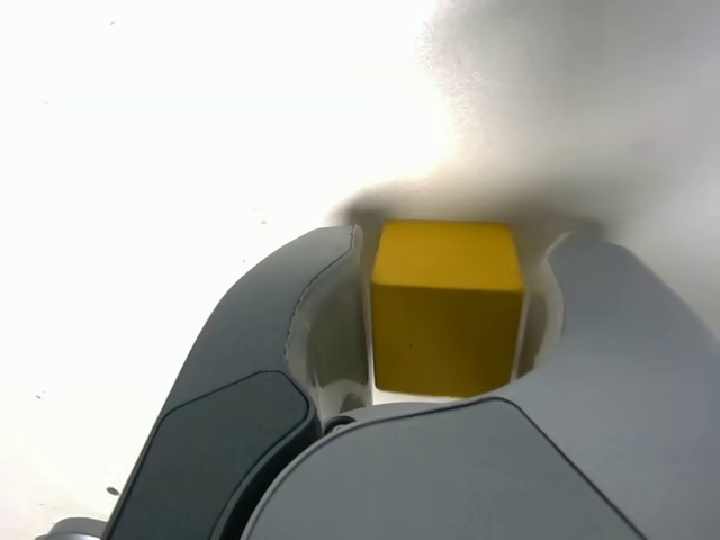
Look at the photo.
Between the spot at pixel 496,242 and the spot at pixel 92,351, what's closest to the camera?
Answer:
the spot at pixel 496,242
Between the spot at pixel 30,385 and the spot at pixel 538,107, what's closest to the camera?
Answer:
the spot at pixel 538,107
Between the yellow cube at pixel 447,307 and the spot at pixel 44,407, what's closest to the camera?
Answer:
the yellow cube at pixel 447,307
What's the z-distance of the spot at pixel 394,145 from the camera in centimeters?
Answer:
roughly 13.7 cm
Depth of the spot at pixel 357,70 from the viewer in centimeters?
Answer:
roughly 12.7 cm
